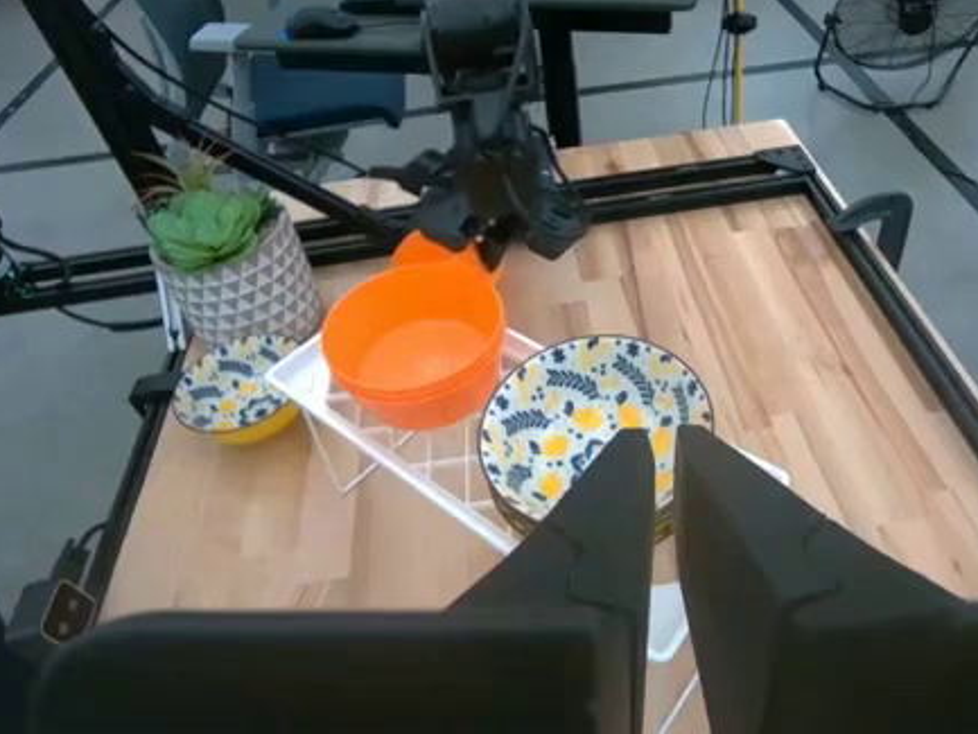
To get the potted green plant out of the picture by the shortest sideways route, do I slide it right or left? left
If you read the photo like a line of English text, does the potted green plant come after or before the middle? before
